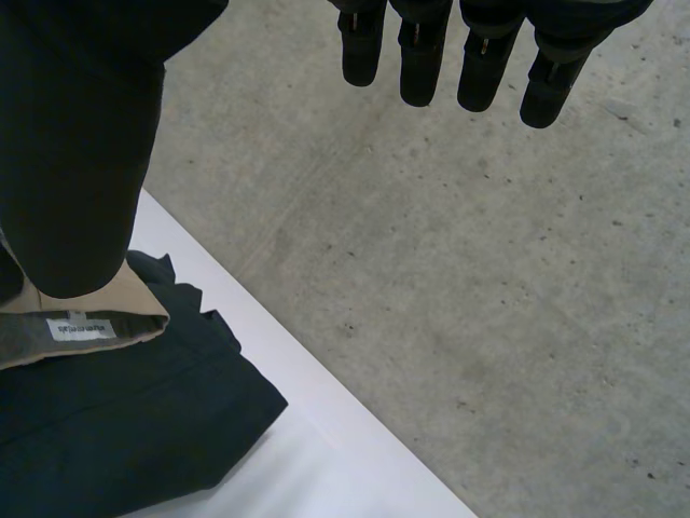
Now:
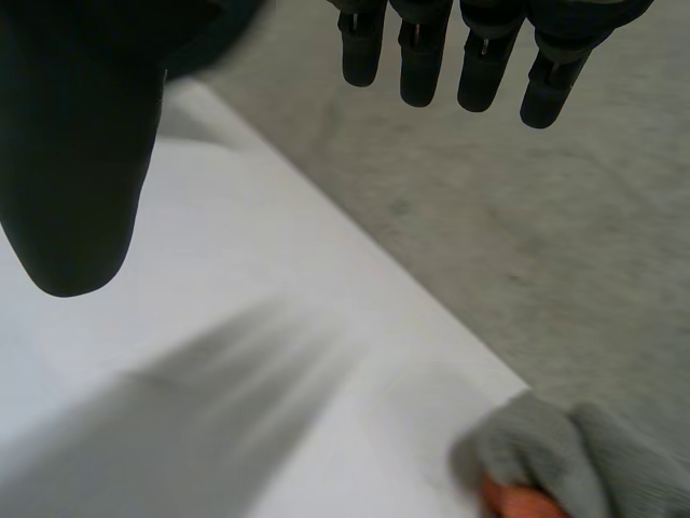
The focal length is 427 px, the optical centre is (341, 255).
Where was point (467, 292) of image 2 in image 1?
[417, 419]
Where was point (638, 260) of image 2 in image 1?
[581, 385]
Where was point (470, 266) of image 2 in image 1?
[419, 390]
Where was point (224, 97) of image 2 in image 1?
[180, 221]
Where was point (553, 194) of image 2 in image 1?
[493, 319]
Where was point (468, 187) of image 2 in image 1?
[413, 311]
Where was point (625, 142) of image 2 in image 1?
[554, 271]
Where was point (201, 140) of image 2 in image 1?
hidden
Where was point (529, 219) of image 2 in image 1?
[473, 343]
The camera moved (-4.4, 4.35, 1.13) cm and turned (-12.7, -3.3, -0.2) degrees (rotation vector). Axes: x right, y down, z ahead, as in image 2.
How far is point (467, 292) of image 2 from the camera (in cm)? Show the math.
Match in image 1: (417, 419)
Lens distortion: small
Corrected for the turn = (417, 419) rotated by (12.7, 3.3, 0.2) degrees = (437, 319)
Shift in x = 437 − 467 = -30 px
Pixels from centre = 437 − 341 = 96 px
Depth = (focal length × move right − pixels from centre × move ahead) / shift = (427 × (-4.4) − 96 × 1.13) / (-30) = (-1878.8 − 108.48) / (-30) = -1987.28 / (-30) = 66.2 cm
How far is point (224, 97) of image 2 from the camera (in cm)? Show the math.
Match in image 1: (180, 221)
Lens distortion: small
Corrected for the turn = (180, 221) rotated by (12.7, 3.3, 0.2) degrees = (202, 124)
Shift in y = 124 − 97 = 27 px
Pixels from centre = 124 − 255 = -131 px
Depth = (focal length × move down − pixels from centre × move ahead) / shift = (427 × 4.35 − (-131) × 1.13) / 27 = (1857.45 − (-148.03)) / 27 = 2005.48 / 27 = 74.3 cm
